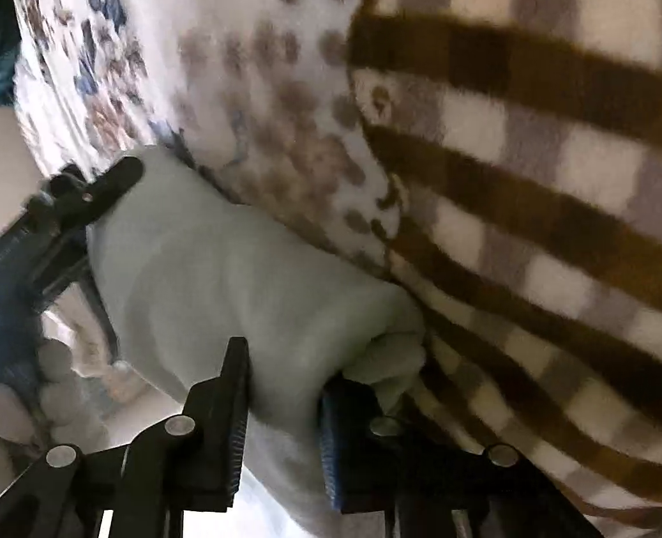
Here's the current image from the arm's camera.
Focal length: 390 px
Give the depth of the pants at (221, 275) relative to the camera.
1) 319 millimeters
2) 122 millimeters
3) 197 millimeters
2)
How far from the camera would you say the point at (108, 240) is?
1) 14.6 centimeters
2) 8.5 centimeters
1)
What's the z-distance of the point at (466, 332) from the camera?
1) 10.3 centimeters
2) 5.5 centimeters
1)
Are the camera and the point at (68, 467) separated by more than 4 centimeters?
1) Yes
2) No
1)
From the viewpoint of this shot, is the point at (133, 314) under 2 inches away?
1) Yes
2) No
2)
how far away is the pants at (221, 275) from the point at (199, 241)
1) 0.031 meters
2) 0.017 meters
2)
